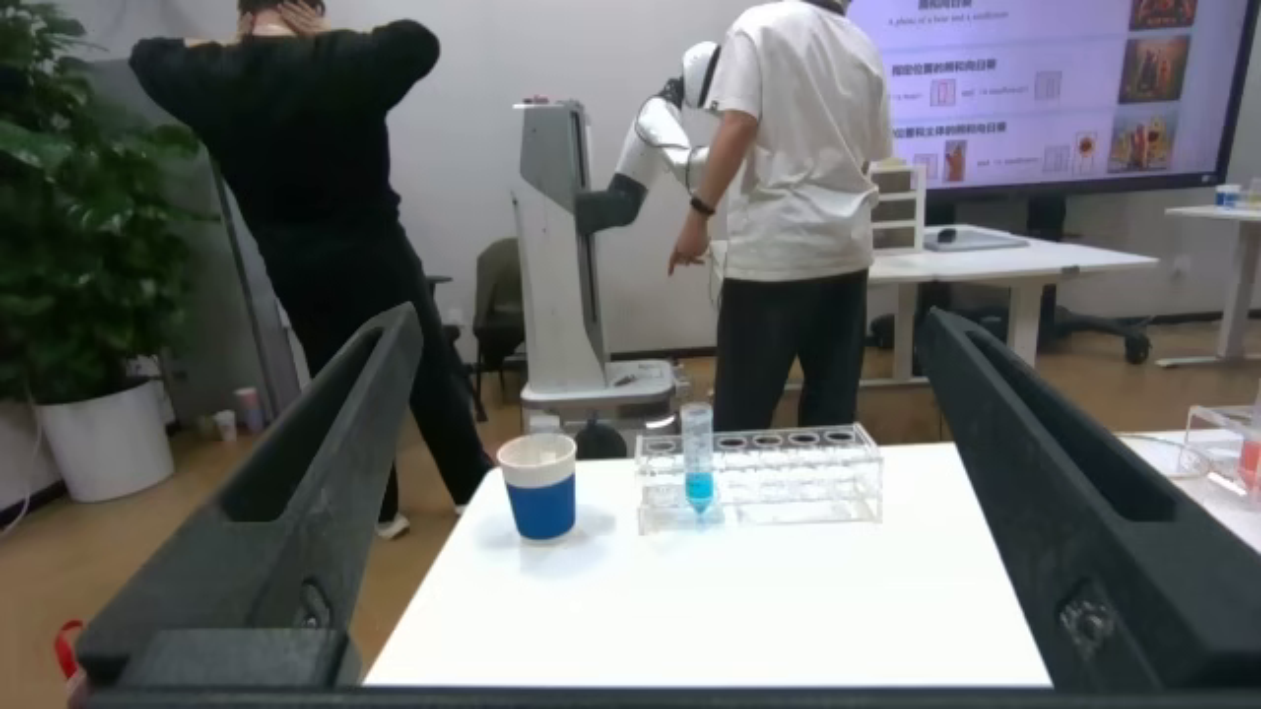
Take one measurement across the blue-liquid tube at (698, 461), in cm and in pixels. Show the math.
Physical size ≈ 10.8 cm
Edges: (696, 404), (700, 512)
Apparent size = √((700 - 696)² + (512 - 404)²) = 108 px
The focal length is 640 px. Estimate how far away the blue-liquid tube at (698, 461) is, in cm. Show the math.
Distance from the camera = focal length · physical size / apparent size = 640 · 10.8 / 108 = 64.0 cm
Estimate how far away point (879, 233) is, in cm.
213.2
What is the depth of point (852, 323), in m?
1.615
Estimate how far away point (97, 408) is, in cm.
235.9
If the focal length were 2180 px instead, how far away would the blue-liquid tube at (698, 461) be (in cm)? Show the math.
Distance from the camera = focal length · physical size / apparent size = 2180 · 10.8 / 108 = 218.0 cm
